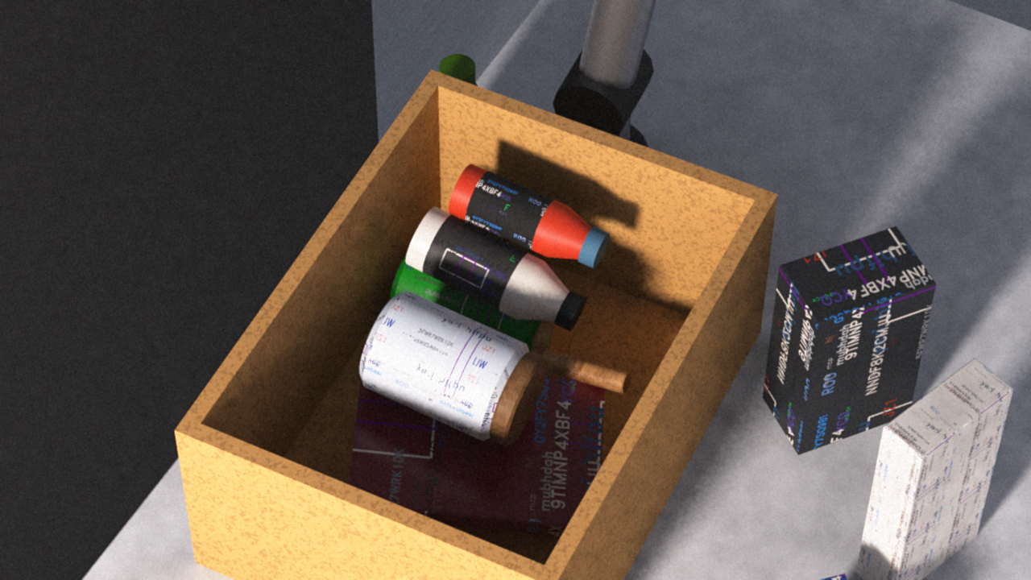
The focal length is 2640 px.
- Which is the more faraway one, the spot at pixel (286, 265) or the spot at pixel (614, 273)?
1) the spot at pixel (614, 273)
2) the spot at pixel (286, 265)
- 2
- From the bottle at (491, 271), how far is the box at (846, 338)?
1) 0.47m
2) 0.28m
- 2
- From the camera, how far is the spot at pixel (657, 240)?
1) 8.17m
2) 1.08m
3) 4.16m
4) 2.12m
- 4
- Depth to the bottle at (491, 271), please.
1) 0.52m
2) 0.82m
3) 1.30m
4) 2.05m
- 4
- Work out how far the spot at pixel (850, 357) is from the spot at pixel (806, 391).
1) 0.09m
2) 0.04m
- 2
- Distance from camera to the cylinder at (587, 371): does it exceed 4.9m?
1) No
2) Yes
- 1
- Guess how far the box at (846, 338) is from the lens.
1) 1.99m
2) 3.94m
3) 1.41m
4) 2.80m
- 1
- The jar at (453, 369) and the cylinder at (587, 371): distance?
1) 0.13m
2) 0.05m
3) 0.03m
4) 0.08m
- 1
